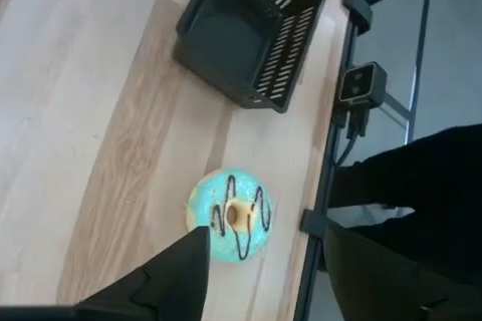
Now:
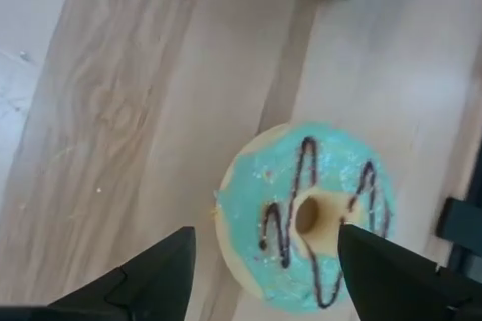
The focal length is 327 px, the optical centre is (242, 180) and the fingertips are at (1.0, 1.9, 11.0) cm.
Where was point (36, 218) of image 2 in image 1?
[96, 215]
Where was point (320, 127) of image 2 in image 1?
[236, 170]
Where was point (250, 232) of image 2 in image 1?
[206, 218]
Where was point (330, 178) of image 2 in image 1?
[242, 194]
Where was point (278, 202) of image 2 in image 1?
[218, 204]
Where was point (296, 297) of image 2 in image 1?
[228, 252]
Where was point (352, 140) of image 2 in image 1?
[252, 176]
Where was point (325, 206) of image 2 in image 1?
[240, 207]
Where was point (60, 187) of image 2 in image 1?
[108, 200]
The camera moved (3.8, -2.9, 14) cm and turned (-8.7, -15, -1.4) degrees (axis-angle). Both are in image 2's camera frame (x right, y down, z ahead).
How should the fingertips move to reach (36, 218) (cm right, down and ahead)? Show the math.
In image 1: (96, 215)
Lens distortion: small
Corrected for the turn = (96, 215) rotated by (8.7, 15, 1.4) degrees = (190, 162)
Disparity in x = 190 − 36 = 154 px
Pixels from centre = 190 − 242 = -52 px
Depth = (focal length × move right − pixels from centre × move ahead) / disparity = (327 × 3.8 − (-52) × 14) / 154 = (1242.6 − (-728)) / 154 = 1970.6 / 154 = 12.8 cm
Right of the camera = (x − centre x) × depth / focal length = (36 − 242) × 12.8 / 327 = -8.1 cm
Down from the camera = (y − centre y) × depth / focal length = (218 − 180) × 12.8 / 327 = 1.5 cm
Offset = (right, down, depth) − fingertips = (-8.1, 1.5, 12.8) − (1.0, 1.9, 11.0) = (-9.1, -0.4, 1.8) cm
Between the fingers? no
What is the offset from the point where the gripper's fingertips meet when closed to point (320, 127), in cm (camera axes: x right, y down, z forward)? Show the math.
In image 1: (236, 170)
Lens distortion: small
Corrected for the turn = (236, 170) rotated by (8.7, 15, 1.4) degrees = (325, 119)
Disparity in y = 119 − 127 = -8 px, too small to triangulate
Estimated depth ≈ 13.9 cm
Right of the camera = (x − centre x) × depth / focal length = (320 − 242) × 13.9 / 327 = 3.3 cm
Down from the camera = (y − centre y) × depth / focal length = (127 − 180) × 13.9 / 327 = -2.3 cm
Offset = (right, down, depth) − fingertips = (3.3, -2.3, 13.9) − (1.0, 1.9, 11.0) = (2.3, -4.2, 2.9) cm
Between the fingers? no
